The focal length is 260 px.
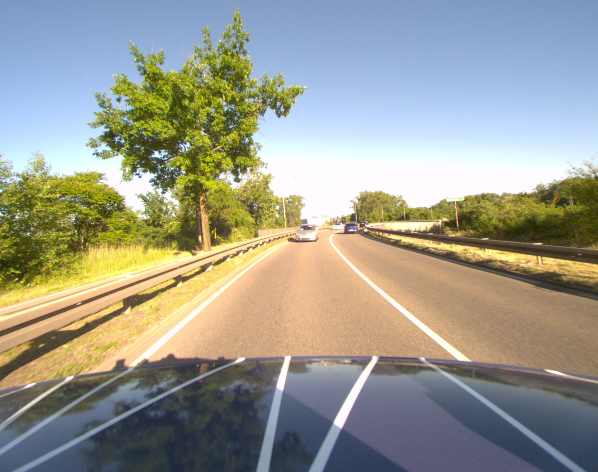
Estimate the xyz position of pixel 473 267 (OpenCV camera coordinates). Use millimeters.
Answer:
(5530, 998, 8597)

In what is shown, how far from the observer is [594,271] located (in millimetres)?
5570

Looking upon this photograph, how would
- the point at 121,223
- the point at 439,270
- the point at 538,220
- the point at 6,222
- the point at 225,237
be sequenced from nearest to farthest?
the point at 439,270, the point at 6,222, the point at 538,220, the point at 121,223, the point at 225,237

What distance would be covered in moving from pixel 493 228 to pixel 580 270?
7.48 meters

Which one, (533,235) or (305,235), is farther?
(305,235)

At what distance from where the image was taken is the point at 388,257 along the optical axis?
11.7 metres

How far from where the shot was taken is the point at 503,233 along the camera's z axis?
13294mm

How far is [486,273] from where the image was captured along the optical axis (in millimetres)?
7935

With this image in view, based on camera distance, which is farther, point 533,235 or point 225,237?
point 225,237

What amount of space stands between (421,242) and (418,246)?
2065mm

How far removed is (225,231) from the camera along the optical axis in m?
20.8

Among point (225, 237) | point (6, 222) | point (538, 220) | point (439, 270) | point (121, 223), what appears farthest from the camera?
point (225, 237)

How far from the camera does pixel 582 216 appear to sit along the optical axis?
10.1 meters

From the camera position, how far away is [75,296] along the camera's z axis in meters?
6.87

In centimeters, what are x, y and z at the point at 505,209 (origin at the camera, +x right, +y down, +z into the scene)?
(1127, -146, 1476)

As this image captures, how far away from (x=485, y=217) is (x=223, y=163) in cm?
1415

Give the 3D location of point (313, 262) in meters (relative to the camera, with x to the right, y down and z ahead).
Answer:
(0.55, 1.09, 10.85)

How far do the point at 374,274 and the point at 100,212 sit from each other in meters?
16.1

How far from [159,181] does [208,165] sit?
2.29 m

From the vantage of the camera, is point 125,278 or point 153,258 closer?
point 125,278

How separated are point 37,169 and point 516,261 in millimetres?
17940

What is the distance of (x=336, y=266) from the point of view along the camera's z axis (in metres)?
9.91

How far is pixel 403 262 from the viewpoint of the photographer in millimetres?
10182
